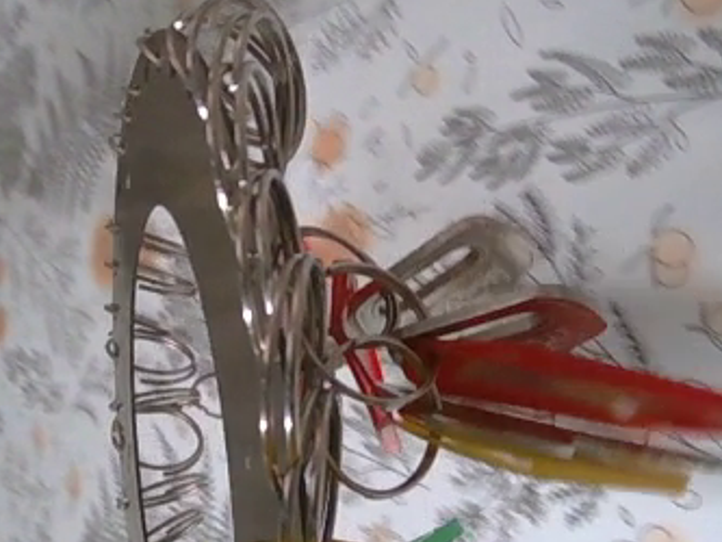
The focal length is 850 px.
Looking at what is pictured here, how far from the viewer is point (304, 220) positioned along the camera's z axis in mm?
311

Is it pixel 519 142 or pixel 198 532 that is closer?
pixel 519 142

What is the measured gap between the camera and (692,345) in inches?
7.92

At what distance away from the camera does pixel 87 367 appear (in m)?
0.447

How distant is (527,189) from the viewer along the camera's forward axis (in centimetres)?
23.8

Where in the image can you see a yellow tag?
(558,452)

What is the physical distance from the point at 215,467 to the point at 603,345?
0.186 metres

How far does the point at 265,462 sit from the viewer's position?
0.284ft

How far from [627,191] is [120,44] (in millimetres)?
310

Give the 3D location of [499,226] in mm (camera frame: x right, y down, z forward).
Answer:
(39, -13, 244)

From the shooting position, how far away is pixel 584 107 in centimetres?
22.5

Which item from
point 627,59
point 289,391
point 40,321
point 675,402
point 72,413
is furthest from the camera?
point 40,321

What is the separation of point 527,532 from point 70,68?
0.385 meters

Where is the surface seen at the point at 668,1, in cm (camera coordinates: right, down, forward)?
(7.4, -6.5, 20.9)

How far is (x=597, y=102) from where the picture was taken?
223 mm

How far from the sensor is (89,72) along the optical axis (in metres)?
0.465

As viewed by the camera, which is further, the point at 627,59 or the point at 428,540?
the point at 428,540

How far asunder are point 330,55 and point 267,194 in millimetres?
222
